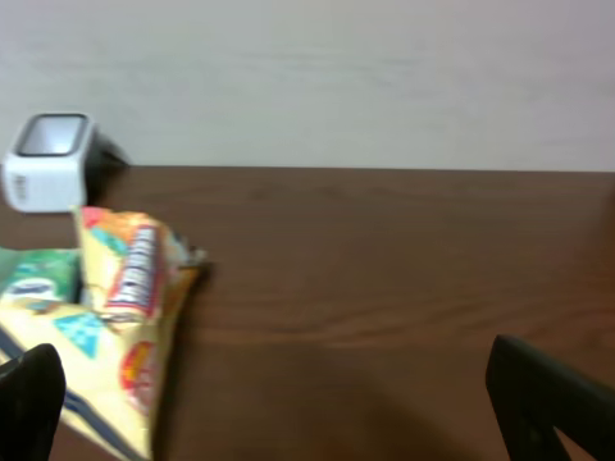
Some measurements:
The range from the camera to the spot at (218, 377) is 288mm.
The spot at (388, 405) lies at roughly 281mm from the camera.
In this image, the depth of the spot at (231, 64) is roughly 529mm.
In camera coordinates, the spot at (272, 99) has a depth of 557mm.
